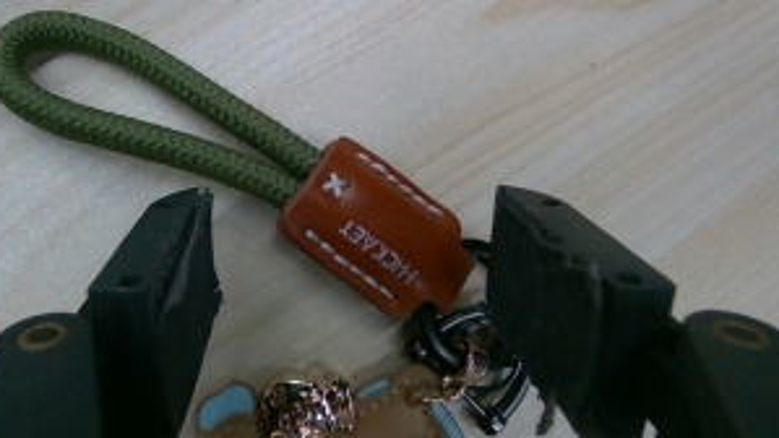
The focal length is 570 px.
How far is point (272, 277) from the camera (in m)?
0.12
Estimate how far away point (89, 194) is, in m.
0.11
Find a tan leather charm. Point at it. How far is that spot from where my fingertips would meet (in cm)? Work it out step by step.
Where the fingertips would meet: pixel (355, 225), depth ≈ 11.4 cm
Tan leather charm: pixel (363, 220), depth ≈ 10.8 cm
Ahead = object depth - fingertip depth = 10.8 - 11.4 = -0.6 cm
Right of the fingertips ≈ 0.1 cm
Down from the fingertips ≈ -0.1 cm
Total distance = √(ahead² + right² + down²) = √((-0.6)² + 0.1² + (-0.1)²) = 0.6 cm
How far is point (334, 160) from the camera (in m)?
0.11
